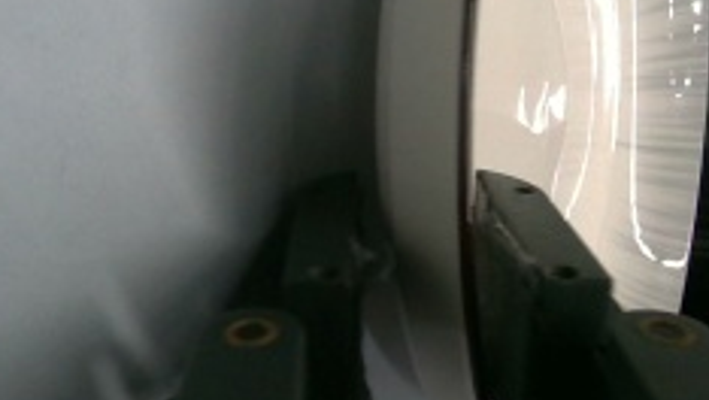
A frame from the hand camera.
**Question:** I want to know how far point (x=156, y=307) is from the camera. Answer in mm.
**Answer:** 81 millimeters.

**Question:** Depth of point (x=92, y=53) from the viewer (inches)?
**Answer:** 2.8 inches.

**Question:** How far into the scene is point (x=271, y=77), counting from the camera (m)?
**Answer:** 0.093 meters.

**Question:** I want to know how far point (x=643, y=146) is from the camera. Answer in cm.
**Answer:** 21.7 centimeters.

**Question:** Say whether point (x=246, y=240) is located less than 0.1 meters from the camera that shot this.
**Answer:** Yep.

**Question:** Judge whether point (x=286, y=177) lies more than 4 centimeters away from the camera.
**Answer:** Yep.

